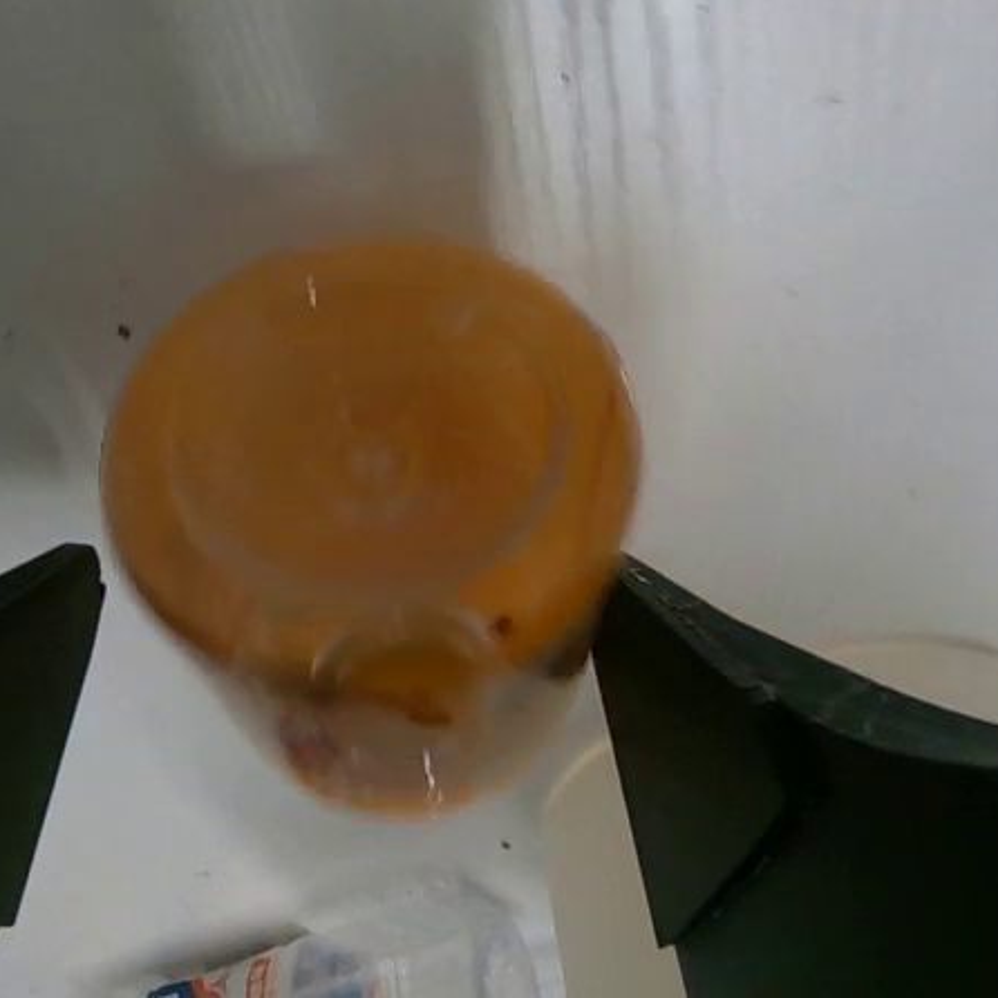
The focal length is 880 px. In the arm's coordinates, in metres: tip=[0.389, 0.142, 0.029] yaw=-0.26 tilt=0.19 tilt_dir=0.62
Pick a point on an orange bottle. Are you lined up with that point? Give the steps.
Orange bottle: at (374, 444)
Where the gripper would land: (338, 568)
Error right in the picture ≈ 0.006 m
Error up in the picture ≈ 0.028 m
Picture right, in the arm's axes = (cos(yaw), sin(yaw)) = (cos(-0.26), sin(-0.26)) = (0.966, -0.257)
Picture up, in the arm's axes = (-sin(yaw), cos(yaw)) = (0.257, 0.966)
Move = error right × picture right + error up × picture up = 0.006 × (0.966, -0.257) + 0.028 × (0.257, 0.966) = (0.013, 0.026) m
New position = tip + move = (0.389, 0.142) + (0.013, 0.026) = (0.402, 0.168) m
Distance to move = √(0.013² + 0.026²) = 0.029 m
Lined up (within 0.02 m)? 0.029 ≥ 0.02, so no
